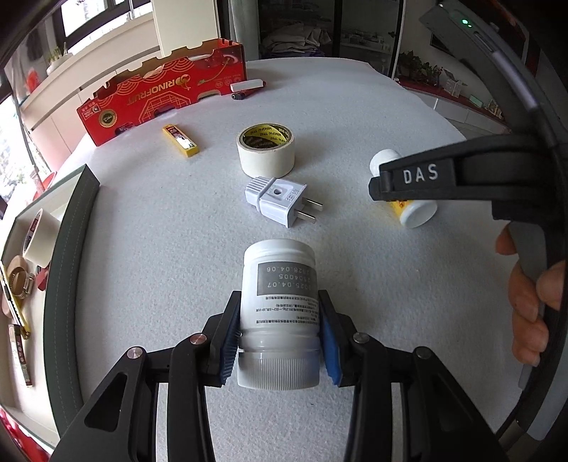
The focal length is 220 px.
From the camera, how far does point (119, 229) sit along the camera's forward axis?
16.0 centimetres

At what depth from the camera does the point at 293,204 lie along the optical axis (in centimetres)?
14.2

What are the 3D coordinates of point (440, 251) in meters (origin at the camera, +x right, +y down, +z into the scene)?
(0.130, 0.007, 0.140)

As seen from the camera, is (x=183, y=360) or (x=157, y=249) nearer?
(x=183, y=360)

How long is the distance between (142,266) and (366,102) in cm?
36.9

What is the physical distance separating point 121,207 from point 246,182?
13.0cm

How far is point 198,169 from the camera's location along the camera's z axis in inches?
7.54

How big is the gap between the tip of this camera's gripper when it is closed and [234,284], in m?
0.029

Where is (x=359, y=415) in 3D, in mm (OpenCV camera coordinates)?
(22, 48, 43)

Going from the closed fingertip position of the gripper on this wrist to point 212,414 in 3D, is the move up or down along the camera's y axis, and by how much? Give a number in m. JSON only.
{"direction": "down", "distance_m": 0.063}

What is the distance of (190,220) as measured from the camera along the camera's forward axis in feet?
0.525

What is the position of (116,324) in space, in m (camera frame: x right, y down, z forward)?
(-0.117, 0.059, 0.117)

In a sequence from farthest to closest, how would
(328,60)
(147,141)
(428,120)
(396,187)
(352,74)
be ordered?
(328,60), (352,74), (428,120), (147,141), (396,187)

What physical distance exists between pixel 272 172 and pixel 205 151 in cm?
8.9

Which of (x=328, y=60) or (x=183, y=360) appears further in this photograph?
(x=328, y=60)

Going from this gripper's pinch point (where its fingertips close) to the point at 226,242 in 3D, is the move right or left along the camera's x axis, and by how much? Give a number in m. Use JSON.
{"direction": "left", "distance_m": 0.036}

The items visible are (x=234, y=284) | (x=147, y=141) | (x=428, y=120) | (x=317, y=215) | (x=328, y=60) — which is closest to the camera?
(x=234, y=284)

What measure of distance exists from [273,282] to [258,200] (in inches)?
2.91

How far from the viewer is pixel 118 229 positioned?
6.29 inches

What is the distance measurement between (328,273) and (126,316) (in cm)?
14.4

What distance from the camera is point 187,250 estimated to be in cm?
14.7

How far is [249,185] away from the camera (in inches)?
6.18

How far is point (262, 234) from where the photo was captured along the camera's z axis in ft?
0.498

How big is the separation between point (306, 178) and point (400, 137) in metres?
0.158

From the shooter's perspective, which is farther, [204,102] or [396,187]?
[204,102]

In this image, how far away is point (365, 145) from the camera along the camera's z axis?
208mm

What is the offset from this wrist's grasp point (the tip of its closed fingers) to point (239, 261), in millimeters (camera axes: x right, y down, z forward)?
(-26, -22, 11)
